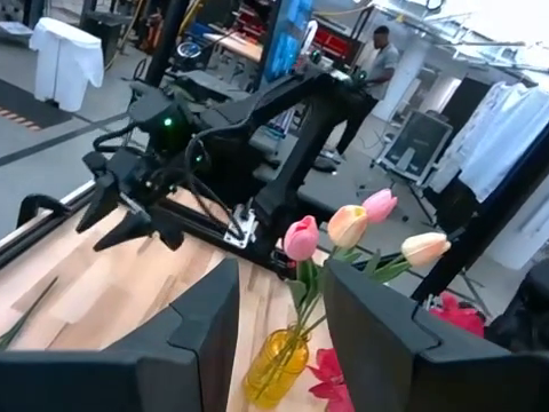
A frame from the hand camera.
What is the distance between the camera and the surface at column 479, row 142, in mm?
It's roughly 3846 mm from the lens.
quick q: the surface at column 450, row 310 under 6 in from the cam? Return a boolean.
False
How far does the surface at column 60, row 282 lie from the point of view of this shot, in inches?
It's roughly 21.3 in from the lens.
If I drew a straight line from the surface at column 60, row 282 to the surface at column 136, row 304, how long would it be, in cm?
They're about 12.0 cm apart.
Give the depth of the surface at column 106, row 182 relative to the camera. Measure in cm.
It's roughly 49.7 cm from the lens.
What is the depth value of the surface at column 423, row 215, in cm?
The surface at column 423, row 215 sits about 422.5 cm away.
